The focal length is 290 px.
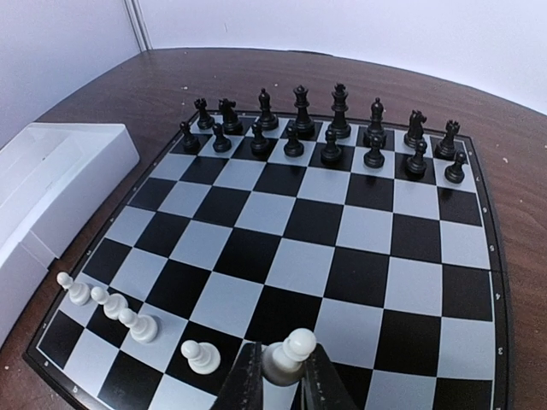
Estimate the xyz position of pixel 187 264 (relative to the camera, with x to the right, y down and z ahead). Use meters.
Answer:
(-0.053, 0.036, 0.163)

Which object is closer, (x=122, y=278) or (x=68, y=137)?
(x=122, y=278)

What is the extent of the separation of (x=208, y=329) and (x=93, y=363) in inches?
2.88

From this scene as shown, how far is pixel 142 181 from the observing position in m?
0.22

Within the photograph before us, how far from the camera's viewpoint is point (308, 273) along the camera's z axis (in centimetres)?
15.1

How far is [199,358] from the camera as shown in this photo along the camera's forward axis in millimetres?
109

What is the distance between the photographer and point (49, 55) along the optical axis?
463 mm

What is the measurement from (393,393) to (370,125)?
18.7cm

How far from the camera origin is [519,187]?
192 millimetres

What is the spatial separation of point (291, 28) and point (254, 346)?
506 millimetres

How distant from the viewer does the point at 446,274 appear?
0.14m

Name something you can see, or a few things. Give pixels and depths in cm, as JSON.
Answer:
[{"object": "white pawn", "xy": [289, 353], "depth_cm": 7.6}, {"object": "board", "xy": [338, 278], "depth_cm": 14.7}, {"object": "black chessmen", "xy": [301, 107], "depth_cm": 22.4}]

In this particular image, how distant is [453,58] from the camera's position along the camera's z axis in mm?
333

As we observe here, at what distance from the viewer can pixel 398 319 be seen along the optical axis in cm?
12.7

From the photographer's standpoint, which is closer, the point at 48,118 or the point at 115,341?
the point at 115,341

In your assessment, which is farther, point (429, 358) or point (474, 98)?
point (474, 98)

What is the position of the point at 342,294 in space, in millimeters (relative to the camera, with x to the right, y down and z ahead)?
(33, 46, 141)

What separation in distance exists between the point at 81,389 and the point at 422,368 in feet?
0.58
